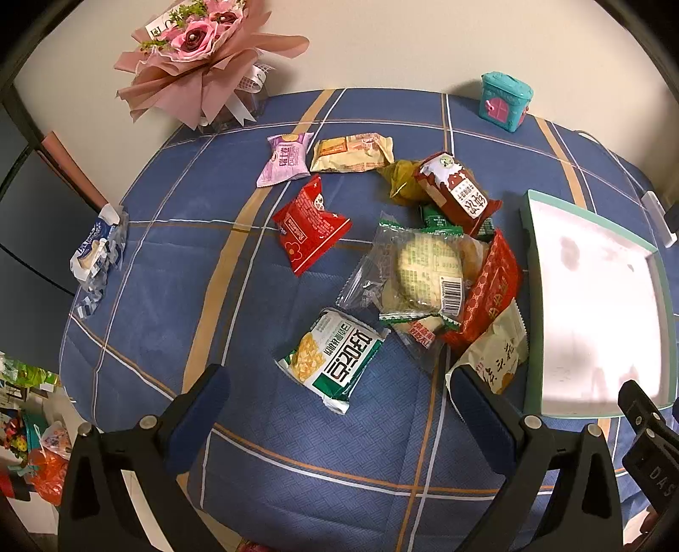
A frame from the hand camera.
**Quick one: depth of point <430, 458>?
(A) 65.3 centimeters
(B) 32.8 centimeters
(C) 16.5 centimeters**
C

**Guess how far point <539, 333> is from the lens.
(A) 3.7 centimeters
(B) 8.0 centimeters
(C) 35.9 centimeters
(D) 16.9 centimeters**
D

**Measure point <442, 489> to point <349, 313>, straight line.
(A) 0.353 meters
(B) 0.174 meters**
B

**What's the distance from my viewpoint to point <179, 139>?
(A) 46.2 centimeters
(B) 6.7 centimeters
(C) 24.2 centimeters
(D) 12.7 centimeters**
A

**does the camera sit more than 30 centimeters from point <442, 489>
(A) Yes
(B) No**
B

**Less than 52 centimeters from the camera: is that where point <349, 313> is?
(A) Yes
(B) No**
A

